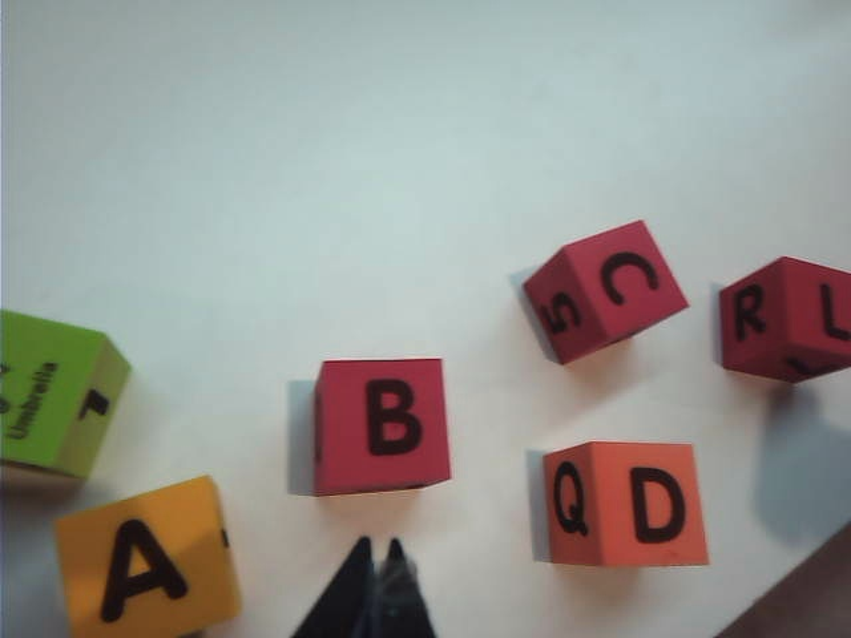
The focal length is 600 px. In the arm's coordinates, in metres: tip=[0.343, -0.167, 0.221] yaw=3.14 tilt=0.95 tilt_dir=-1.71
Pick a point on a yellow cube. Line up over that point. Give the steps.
Yellow cube: pixel (146, 564)
Spot straight below the gripper: (326, 582)
Offset right in the image: about -0.062 m
Offset up in the image: about 0.004 m
Image right, in the arm's axes = (cos(yaw), sin(yaw)) = (cos(3.14), sin(3.14)) = (-1.000, 0.002)
Image up, in the arm's axes = (-sin(yaw), cos(yaw)) = (-0.002, -1.000)
Move = offset right * image right + offset up * image up = -0.062 * (-1.000, 0.002) + 0.004 * (-0.002, -1.000) = (0.062, -0.004) m
Goal = tip + move = (0.343, -0.167) + (0.062, -0.004) = (0.405, -0.171) m
Length of the move = sqrt(0.062^2 + (-0.004)^2) = 0.062 m
Lined up already (within 0.02 m)? 0.062 >= 0.02, so no
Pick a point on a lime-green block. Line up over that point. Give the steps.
Lime-green block: pixel (63, 375)
Spot straight below the gripper: (326, 582)
Offset right in the image: about -0.102 m
Offset up in the image: about 0.065 m
Image right, in the arm's axes = (cos(yaw), sin(yaw)) = (cos(3.14), sin(3.14)) = (-1.000, 0.002)
Image up, in the arm's axes = (-sin(yaw), cos(yaw)) = (-0.002, -1.000)
Move = offset right * image right + offset up * image up = -0.102 * (-1.000, 0.002) + 0.065 * (-0.002, -1.000) = (0.102, -0.065) m
Goal = tip + move = (0.343, -0.167) + (0.102, -0.065) = (0.445, -0.232) m
Length of the move = sqrt(0.102^2 + (-0.065)^2) = 0.121 m
Lined up already (within 0.02 m)? 0.121 >= 0.02, so no
